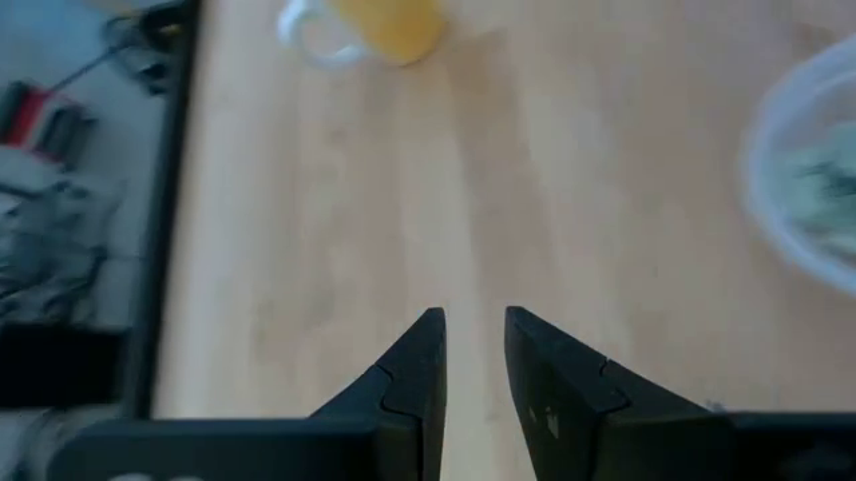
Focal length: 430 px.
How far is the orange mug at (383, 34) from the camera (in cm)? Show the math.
Actual size: about 11.5 cm
Endpoints: (278, 34), (440, 34)
Apparent size = 440 - 278 = 162 px
Distance = focal length * actual size / apparent size = 430 * 11.5 / 162 = 30.5 cm
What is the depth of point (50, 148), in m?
2.665
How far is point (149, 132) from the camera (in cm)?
237.5
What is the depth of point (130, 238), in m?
2.167
